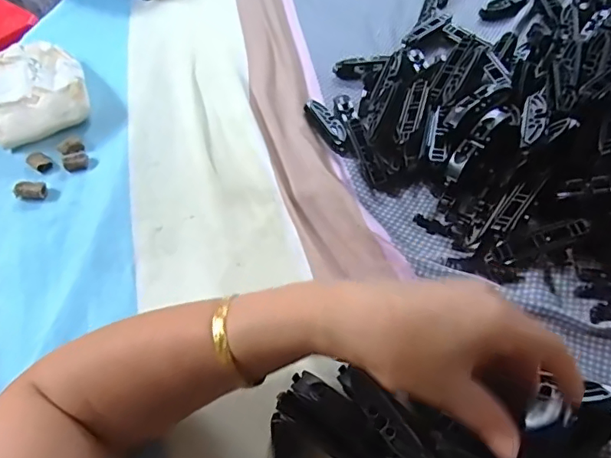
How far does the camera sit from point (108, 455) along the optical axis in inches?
12.20

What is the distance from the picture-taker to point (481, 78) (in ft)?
1.636

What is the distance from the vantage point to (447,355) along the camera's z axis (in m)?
0.247

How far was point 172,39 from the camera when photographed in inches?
26.00

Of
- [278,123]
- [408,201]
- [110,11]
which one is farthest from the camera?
[110,11]

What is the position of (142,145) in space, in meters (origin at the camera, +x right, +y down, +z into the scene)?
(-0.171, -0.088, 0.547)

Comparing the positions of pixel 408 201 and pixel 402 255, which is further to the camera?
pixel 408 201

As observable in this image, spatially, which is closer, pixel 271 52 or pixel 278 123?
pixel 278 123

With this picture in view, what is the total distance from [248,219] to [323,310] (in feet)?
0.718

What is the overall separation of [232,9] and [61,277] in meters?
0.436

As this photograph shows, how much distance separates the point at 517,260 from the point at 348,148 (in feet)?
0.614

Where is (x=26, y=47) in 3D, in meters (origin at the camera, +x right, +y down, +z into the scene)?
(-0.328, -0.213, 0.617)

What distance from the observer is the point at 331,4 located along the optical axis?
687mm

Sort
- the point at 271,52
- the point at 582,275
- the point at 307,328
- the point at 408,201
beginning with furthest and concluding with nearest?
the point at 271,52 → the point at 408,201 → the point at 582,275 → the point at 307,328

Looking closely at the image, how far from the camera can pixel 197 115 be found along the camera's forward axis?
566 mm

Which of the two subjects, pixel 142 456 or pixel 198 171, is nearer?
pixel 142 456

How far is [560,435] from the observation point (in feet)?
0.990

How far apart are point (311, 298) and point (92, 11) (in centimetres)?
65.3

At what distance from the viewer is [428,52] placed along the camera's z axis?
0.598m

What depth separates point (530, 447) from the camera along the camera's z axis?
300mm

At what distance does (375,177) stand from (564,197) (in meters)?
0.160

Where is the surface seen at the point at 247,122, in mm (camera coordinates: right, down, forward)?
(-61, -111, 545)

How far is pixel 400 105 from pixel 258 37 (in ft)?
0.844
